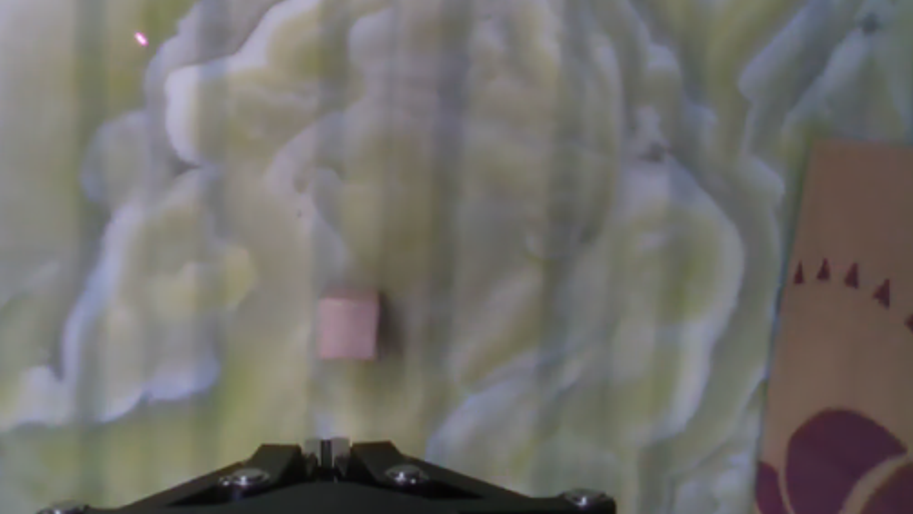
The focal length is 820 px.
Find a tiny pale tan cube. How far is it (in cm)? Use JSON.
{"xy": [347, 307], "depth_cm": 27.0}
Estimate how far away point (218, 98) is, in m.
0.273
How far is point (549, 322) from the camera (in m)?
0.284
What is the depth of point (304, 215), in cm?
27.8
